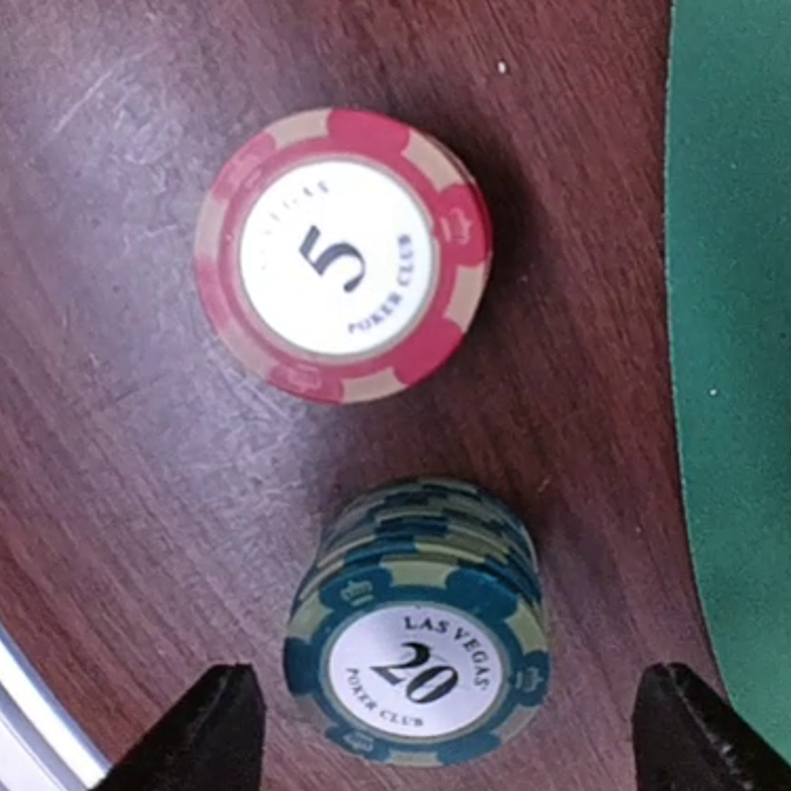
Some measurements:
TCP lateral offset to the red-white chip at pixel (344,230)	left: 1.4 cm
forward reach from the gripper tips to the red-white chip at pixel (344,230)	2.7 cm
in-hand camera vertical offset from the gripper axis to the red-white chip at pixel (344,230)	up: 6.1 cm
